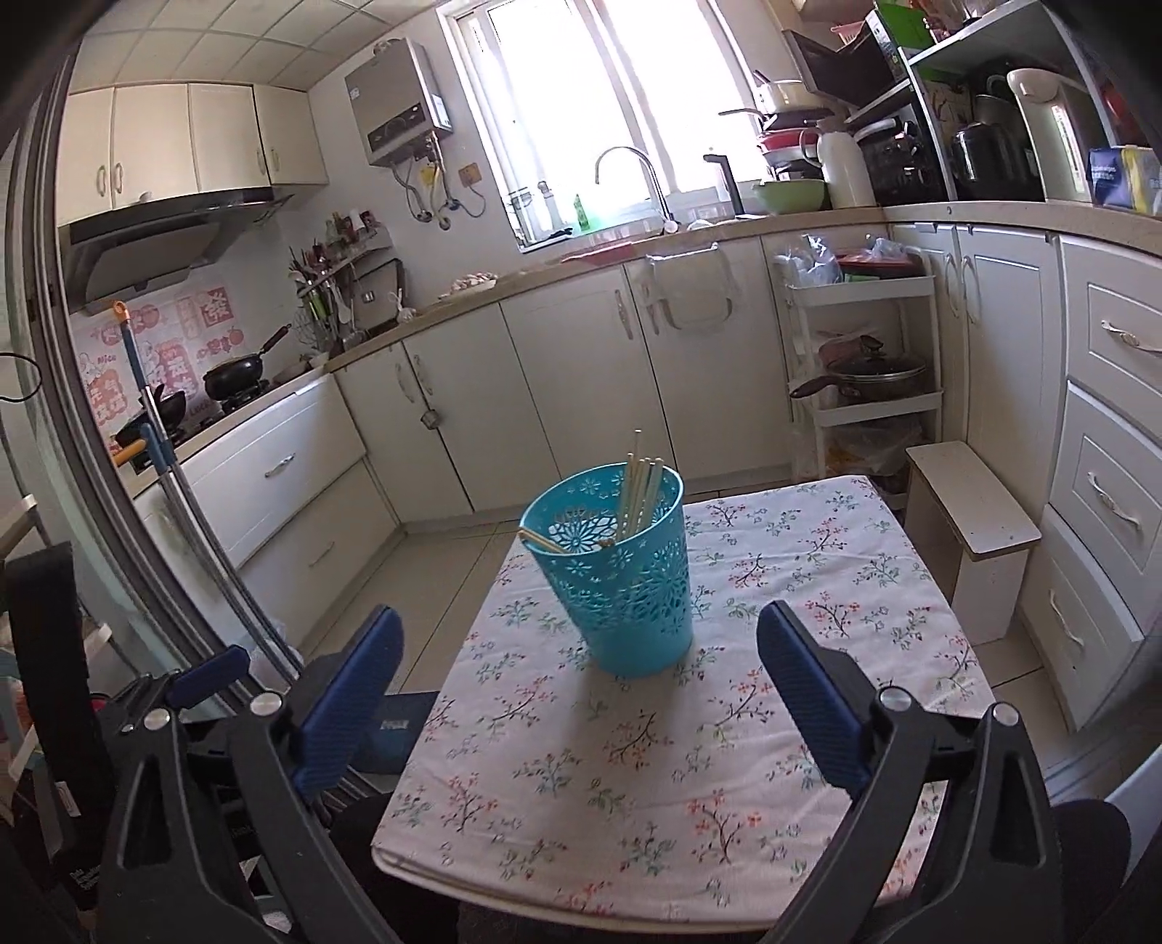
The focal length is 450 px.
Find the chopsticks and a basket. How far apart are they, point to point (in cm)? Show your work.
Chopsticks: at (640, 486), depth: about 38.0 cm
Basket: at (628, 587), depth: about 31.3 cm
Gap in the image plane: about 7.4 cm
Depth gap = 38.0 - 31.3 = 6.7 cm
Total distance = sqrt(gap in the image plane^2 + depth gap^2) = sqrt(7.4^2 + 6.7^2) = 10.0 cm
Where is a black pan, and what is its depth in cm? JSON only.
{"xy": [237, 372], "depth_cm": 121.5}
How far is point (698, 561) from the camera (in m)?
0.484
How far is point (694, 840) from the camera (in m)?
0.219
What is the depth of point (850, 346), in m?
0.924
